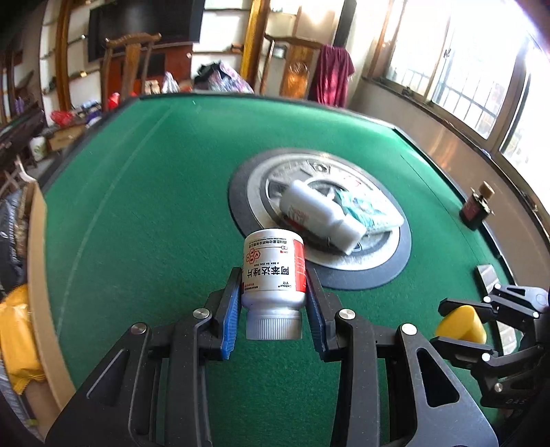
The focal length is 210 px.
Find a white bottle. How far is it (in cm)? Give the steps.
Location: (314, 211)
Opposite edges: (284, 192), (359, 240)
Size in the image = √((359 − 284)² + (240 − 192)²) = 89 px
Real size ≈ 8.0 cm
Distance = focal length × real size ÷ size in the image = 210 × 8.0 ÷ 89 = 18.9 cm
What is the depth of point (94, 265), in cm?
13.5
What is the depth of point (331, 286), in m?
0.168
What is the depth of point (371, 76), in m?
1.469
